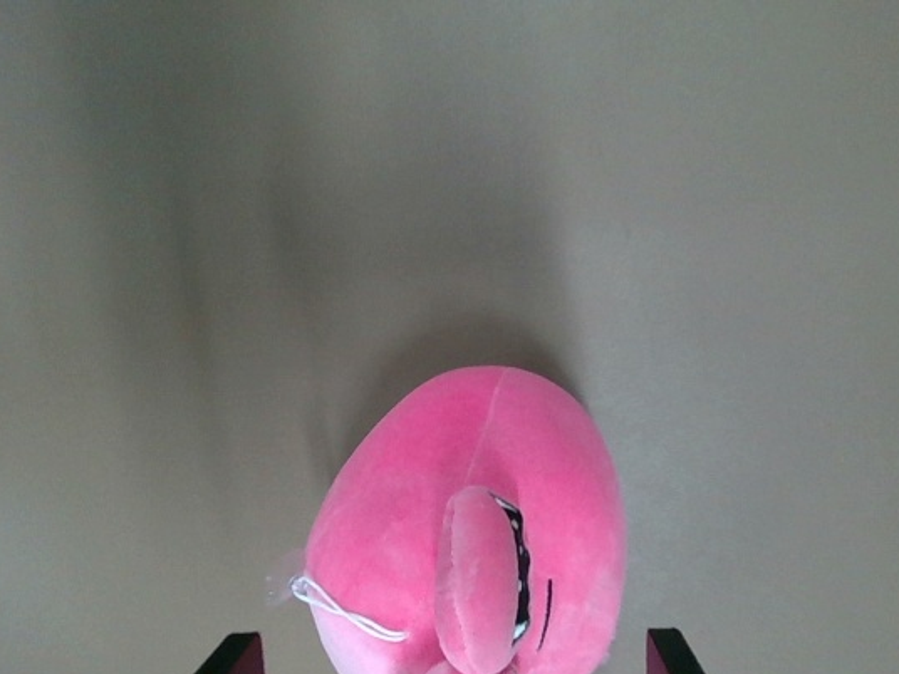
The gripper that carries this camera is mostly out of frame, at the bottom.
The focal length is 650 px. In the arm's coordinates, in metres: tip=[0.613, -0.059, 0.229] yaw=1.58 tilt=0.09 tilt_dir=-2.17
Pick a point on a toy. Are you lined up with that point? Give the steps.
Toy: pixel (463, 582)
Going straight down, the gripper lands at: (475, 579)
Gap right in the picture ≈ -0.003 m
Gap up in the picture ≈ -0.001 m
Picture right, in the arm's axes = (cos(yaw), sin(yaw)) = (cos(1.58), sin(1.58)) = (-0.009, 1.000)
Picture up, in the arm's axes = (-sin(yaw), cos(yaw)) = (-1.000, -0.009)
Move = gap right * picture right + gap up * picture up = -0.003 * (-0.009, 1.000) + (-0.001) * (-1.000, -0.009) = (0.001, -0.003) m
New position = tip + move = (0.613, -0.059) + (0.001, -0.003) = (0.614, -0.062) m
Distance to move = sqrt(0.001^2 + (-0.003)^2) = 0.003 m
Lined up (within 0.02 m)? 0.003 < 0.02, so yes
